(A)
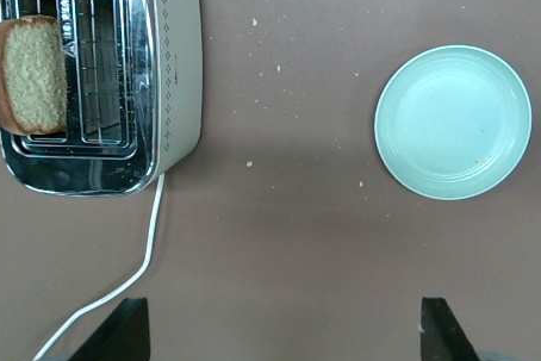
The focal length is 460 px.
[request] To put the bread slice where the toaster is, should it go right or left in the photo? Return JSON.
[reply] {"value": "right"}
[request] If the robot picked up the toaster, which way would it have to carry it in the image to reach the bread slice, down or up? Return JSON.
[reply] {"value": "down"}
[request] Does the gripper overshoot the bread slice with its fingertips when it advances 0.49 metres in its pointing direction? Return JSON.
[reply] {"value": true}
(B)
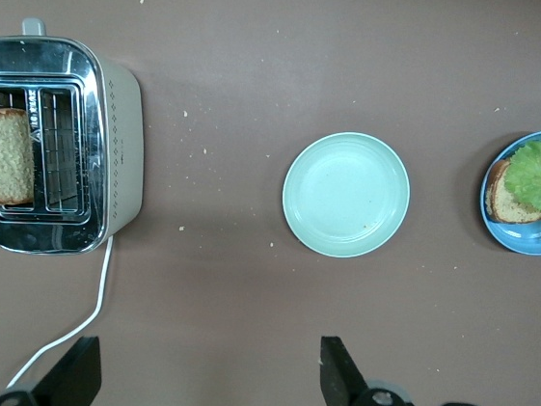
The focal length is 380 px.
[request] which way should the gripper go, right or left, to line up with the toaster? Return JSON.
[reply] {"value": "left"}
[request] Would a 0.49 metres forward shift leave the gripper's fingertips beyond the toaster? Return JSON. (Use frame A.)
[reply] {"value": true}
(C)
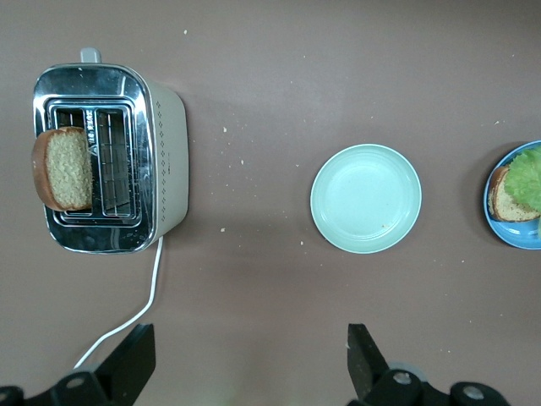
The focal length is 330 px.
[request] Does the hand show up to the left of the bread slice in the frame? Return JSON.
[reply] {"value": false}
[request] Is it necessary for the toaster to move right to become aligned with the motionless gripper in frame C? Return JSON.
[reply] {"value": true}
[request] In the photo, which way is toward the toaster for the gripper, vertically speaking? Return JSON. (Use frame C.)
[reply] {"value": "up"}
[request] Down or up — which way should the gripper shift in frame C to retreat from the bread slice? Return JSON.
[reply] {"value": "down"}
